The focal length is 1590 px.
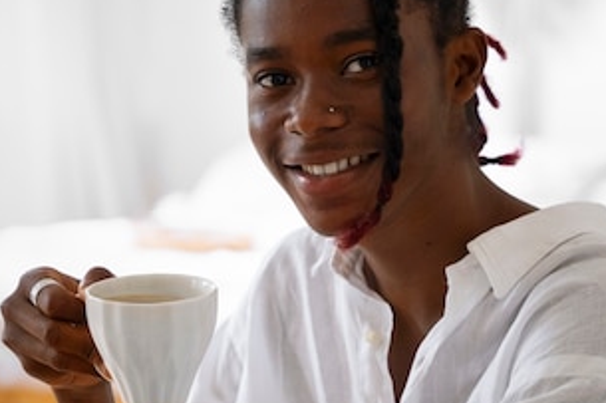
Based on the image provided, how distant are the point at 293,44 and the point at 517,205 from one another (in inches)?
9.8

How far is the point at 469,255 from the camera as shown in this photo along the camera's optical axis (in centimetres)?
120

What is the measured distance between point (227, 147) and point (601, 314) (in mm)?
4523

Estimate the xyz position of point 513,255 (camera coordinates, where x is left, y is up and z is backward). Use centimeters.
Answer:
(-15, -4, -116)

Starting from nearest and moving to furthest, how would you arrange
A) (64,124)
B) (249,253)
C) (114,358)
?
(114,358) < (249,253) < (64,124)

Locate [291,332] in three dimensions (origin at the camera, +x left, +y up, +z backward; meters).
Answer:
(0.01, -0.11, -1.34)

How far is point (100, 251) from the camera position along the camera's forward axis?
13.4 feet

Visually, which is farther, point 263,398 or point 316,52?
point 263,398

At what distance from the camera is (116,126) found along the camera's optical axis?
5.59 m

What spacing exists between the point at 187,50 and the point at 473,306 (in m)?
4.55

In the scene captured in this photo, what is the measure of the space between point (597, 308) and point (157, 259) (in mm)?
2914

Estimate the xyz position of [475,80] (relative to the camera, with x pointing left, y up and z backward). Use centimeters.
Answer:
(-13, 9, -124)

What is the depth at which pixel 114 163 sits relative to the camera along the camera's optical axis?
5.56m

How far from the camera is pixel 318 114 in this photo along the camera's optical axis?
1113mm

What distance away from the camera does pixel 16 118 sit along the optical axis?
5365 millimetres

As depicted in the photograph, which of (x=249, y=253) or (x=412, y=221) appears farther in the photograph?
(x=249, y=253)

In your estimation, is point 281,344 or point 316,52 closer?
point 316,52

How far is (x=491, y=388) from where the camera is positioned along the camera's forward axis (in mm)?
1107

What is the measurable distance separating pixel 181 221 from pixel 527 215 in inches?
132

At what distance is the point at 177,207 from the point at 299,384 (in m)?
3.34

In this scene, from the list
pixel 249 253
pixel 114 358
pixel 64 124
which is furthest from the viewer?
pixel 64 124

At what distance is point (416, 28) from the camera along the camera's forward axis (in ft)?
3.80

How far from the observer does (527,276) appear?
1.14 metres
